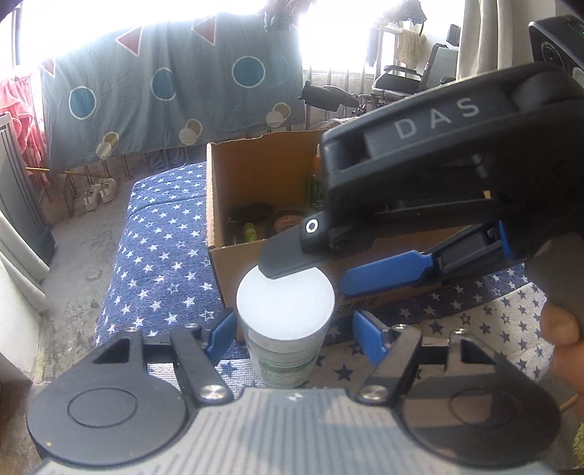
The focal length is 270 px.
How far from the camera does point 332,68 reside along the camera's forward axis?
1692 millimetres

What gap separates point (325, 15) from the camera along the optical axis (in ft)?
4.425

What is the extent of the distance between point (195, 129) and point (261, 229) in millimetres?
1596

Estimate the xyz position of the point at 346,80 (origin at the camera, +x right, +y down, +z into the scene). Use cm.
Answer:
(39.4, -129.6, 177.8)

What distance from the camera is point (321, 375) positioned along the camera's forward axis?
8.40 inches

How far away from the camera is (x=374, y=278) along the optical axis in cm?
16.8

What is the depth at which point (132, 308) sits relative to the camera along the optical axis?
0.858ft

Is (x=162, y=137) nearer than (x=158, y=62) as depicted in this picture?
No

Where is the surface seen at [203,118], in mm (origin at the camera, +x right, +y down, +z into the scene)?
(-610, -874, 1608)

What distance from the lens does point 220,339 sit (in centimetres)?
10.9

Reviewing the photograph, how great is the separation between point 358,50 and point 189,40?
4.011 ft

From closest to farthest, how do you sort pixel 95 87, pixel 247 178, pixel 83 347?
pixel 247 178 → pixel 83 347 → pixel 95 87

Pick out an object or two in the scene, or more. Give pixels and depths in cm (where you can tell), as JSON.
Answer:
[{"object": "cardboard box", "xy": [234, 263], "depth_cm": 19.0}, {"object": "star-patterned cloth", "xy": [161, 263], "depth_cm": 31.7}, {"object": "white-lidded jar", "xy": [285, 318]}]

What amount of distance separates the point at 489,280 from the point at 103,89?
6.617ft

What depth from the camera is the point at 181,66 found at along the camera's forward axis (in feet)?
4.358

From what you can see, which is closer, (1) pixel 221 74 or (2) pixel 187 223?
(2) pixel 187 223

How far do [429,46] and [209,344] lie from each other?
2438mm

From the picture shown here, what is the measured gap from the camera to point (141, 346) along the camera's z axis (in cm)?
7.9
